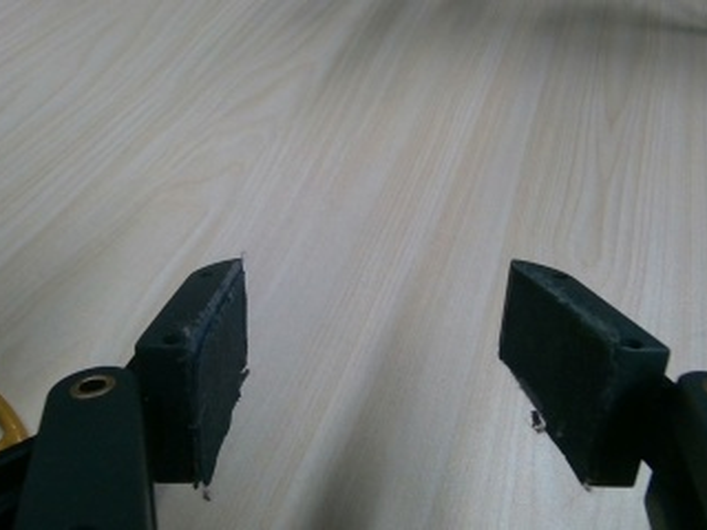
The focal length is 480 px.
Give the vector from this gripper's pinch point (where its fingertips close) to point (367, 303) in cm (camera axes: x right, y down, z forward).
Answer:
(0.1, 0.7, 7.2)

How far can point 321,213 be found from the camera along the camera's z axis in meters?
0.21

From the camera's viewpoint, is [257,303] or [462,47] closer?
[257,303]

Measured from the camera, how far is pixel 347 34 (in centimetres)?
30.8

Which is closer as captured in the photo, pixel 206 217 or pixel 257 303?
pixel 257 303

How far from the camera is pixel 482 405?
0.16 metres

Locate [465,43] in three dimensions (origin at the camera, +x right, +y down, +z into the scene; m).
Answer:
(0.071, -0.141, 0.307)

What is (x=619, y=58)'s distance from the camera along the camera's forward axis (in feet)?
1.00

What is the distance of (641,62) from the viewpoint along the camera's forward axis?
0.30m

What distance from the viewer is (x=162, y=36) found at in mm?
297

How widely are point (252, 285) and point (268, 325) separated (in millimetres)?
19

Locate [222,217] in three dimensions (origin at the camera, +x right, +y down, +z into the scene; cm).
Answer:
(-5.8, -2.1, 20.8)

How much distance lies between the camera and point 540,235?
0.695ft

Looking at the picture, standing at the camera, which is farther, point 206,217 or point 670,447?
point 206,217

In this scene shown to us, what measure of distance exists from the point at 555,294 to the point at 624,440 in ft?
0.08

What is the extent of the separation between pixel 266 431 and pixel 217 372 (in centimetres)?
8.2

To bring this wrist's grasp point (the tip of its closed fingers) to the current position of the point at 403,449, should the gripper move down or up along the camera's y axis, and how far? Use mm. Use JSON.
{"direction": "down", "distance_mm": 51}

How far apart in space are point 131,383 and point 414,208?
166 mm

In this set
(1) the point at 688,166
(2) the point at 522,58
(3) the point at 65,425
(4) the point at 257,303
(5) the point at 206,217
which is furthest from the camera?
(2) the point at 522,58

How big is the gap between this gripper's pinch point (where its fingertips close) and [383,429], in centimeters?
6.3

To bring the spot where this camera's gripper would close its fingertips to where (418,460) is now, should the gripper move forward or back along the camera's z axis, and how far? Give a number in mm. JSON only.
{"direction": "forward", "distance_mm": 38}

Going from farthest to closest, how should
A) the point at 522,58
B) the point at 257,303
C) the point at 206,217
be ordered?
1. the point at 522,58
2. the point at 206,217
3. the point at 257,303

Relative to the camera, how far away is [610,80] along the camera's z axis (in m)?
0.29

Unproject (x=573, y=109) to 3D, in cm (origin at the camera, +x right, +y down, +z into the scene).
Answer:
(12.1, -8.6, 26.9)

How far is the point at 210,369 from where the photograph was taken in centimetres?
7.6

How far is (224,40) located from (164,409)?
0.930 feet

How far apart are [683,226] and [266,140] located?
19.8cm
